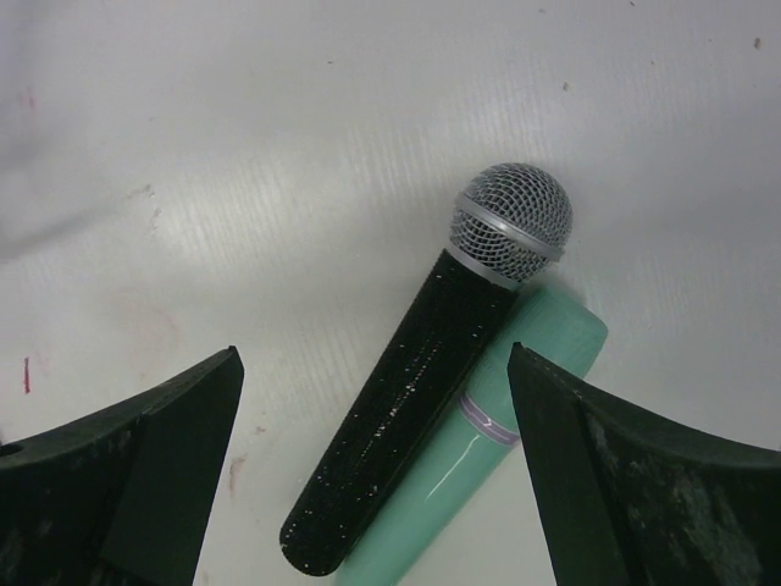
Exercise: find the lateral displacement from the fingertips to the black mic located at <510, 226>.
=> right: 5.1 cm
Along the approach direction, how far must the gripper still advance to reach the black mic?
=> 5.6 cm
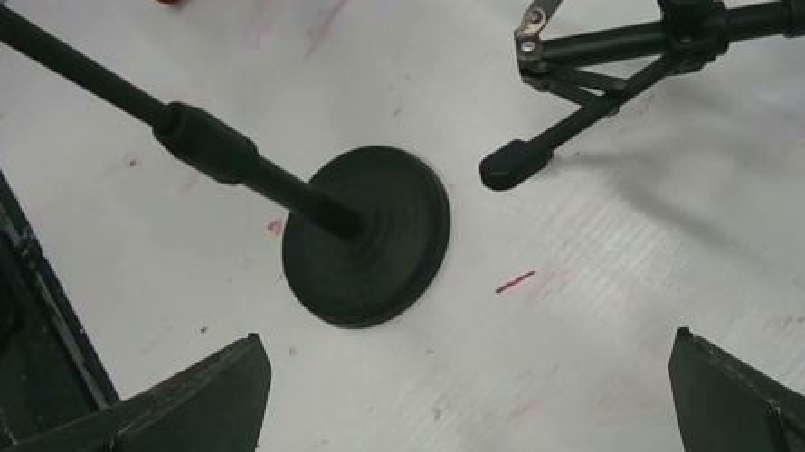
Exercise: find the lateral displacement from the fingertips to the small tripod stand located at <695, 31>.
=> right: 8.6 cm
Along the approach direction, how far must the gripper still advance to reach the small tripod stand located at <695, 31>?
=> 17.0 cm
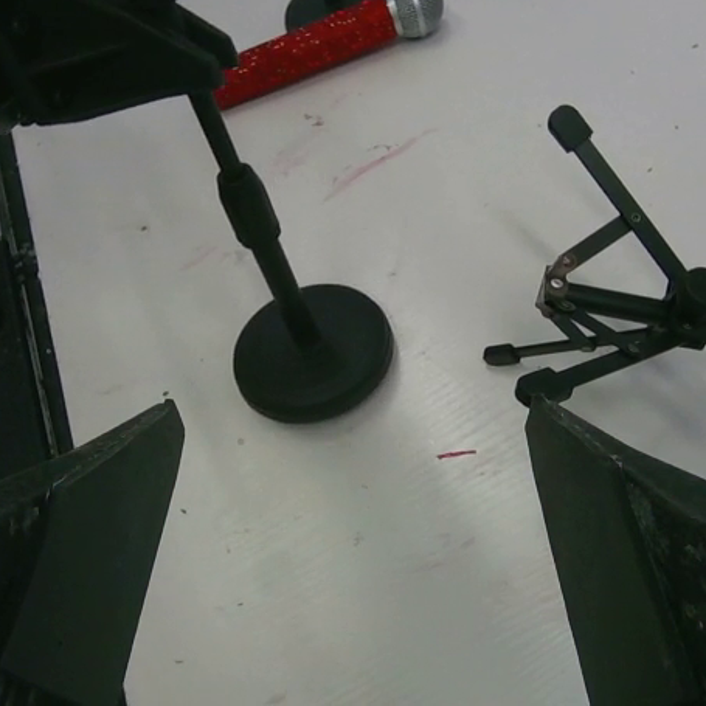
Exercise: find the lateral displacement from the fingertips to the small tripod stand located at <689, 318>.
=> right: 15.7 cm
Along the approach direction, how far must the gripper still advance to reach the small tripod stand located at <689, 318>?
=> 11.3 cm
